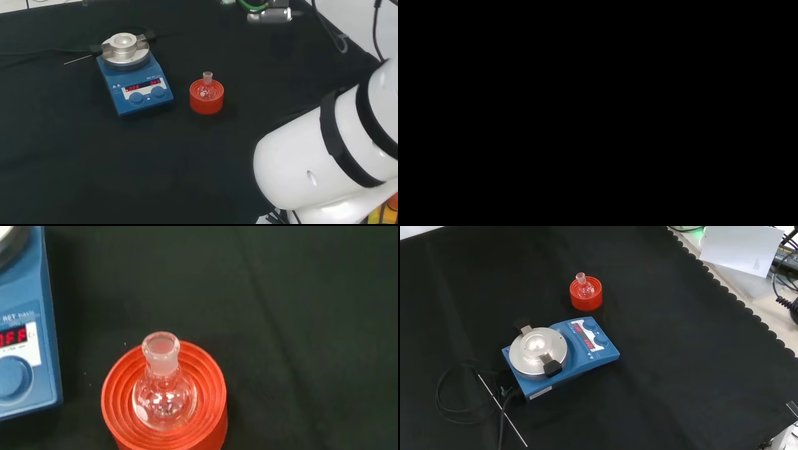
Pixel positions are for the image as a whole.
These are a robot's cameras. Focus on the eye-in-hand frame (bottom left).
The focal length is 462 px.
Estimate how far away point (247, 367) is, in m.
0.409
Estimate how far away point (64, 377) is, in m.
0.422
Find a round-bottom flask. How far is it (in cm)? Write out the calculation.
Location: (165, 388)
Edge pixels: (137, 381), (192, 381)
Size in the image = 192 - 137 = 55 px
Real size ≈ 4.2 cm
Distance from the camera = focal length * real size / size in the image = 462 * 4.2 / 55 = 35.3 cm
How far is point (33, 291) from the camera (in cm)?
42.2
